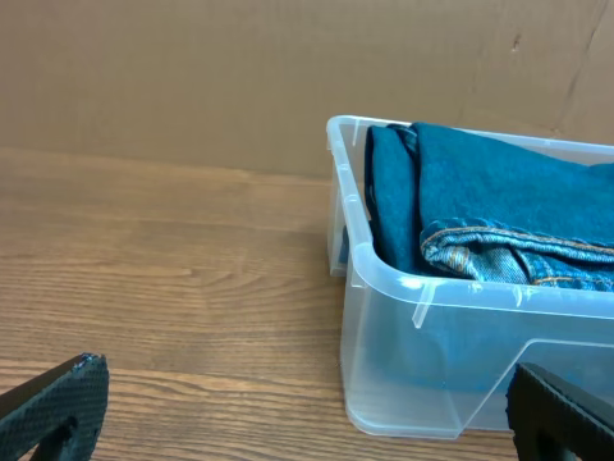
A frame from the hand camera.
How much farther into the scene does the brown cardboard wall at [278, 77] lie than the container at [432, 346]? 34.8 cm
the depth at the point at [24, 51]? 53.8 cm
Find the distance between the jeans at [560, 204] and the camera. 28.7 cm
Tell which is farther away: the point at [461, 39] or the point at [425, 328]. the point at [461, 39]
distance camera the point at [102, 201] 49.2 cm
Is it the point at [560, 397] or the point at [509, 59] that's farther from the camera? the point at [509, 59]
